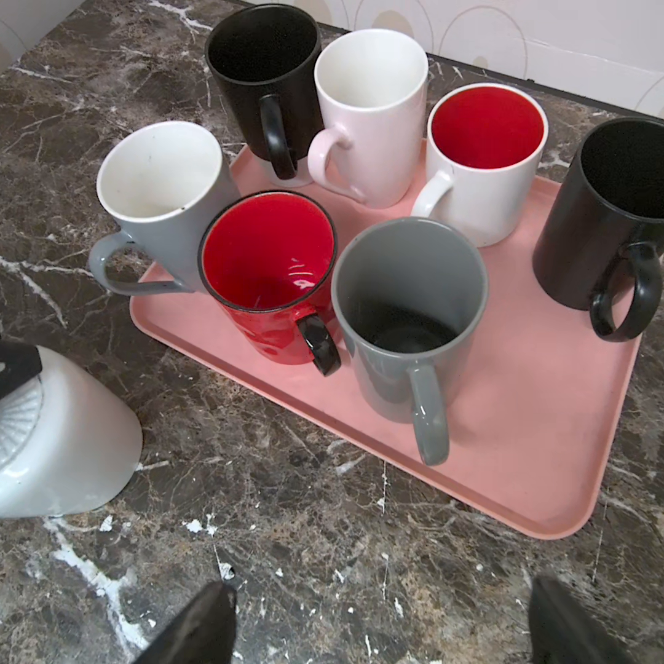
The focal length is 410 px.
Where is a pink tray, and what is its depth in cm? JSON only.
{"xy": [538, 403], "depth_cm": 30.0}
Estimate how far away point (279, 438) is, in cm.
30.4
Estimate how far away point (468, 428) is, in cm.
29.6
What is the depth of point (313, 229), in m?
0.28
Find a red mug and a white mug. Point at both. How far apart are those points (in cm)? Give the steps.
Red mug: pixel (267, 244), depth ≈ 30.0 cm
White mug: pixel (370, 67), depth ≈ 31.5 cm
Offset across the image ≈ 14.9 cm
Depth offset = 31.5 - 30.0 = 1.5 cm
Distance = √(offset across the image² + depth offset²) = √(14.9² + 1.5²) = 15.0 cm
